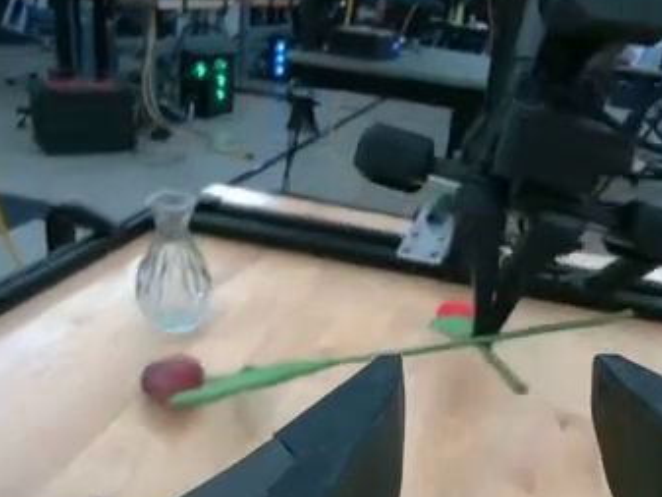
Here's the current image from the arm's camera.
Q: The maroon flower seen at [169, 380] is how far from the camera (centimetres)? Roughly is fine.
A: 46 centimetres
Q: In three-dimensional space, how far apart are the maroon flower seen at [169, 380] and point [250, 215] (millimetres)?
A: 359 millimetres
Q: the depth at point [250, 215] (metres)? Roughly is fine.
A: 0.79 metres
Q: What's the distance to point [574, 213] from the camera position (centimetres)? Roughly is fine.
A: 33 centimetres
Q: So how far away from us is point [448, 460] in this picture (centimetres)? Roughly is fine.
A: 42 centimetres
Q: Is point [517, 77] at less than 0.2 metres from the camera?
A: no
